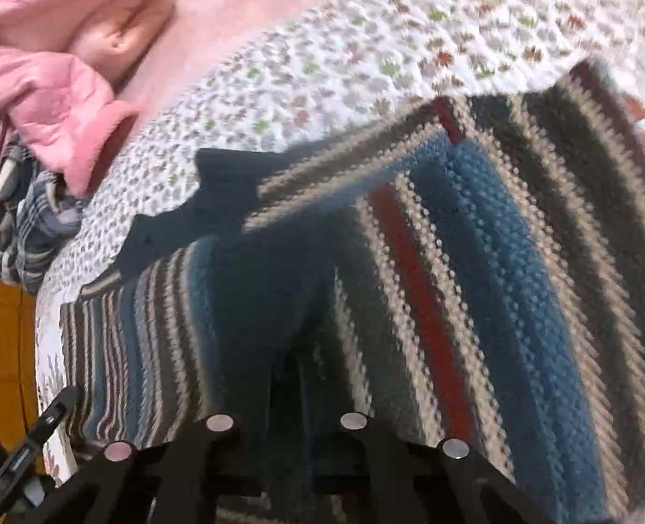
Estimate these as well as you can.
(1) depth of the surface at (286, 213)
(1) 14.0 inches (2) 57.4 inches (3) 6.9 inches (4) 28.3 inches
Solution: (3)
(2) The surface at (396, 454) — depth?
(1) 5.3 inches (2) 1.5 inches (3) 10.0 inches (4) 2.8 inches
Solution: (4)
(3) i need the depth for the surface at (45, 362)
(1) 34.7 inches (2) 17.3 inches (3) 24.5 inches
Solution: (2)
(4) Estimate depth: the surface at (404, 382).
(1) 5.0 inches (2) 2.4 inches (3) 1.6 inches (4) 3.4 inches
Solution: (1)
(5) checking depth order, the surface at (509, 148) or the surface at (484, 42) nearer the camera?
(1) the surface at (484, 42) (2) the surface at (509, 148)
Solution: (2)
